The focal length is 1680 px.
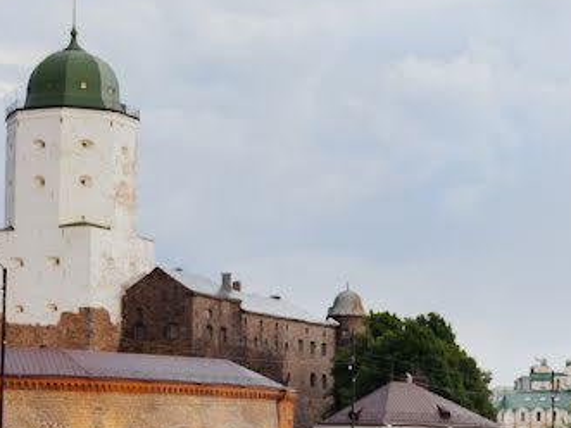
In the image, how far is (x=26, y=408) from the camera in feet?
248

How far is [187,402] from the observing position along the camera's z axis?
7891cm

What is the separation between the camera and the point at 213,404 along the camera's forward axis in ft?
262

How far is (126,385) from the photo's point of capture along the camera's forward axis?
253 ft

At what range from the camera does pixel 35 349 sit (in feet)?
259

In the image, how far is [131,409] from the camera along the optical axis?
253 feet

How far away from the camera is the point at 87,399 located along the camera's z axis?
7650 centimetres

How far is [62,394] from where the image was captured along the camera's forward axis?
76.2m
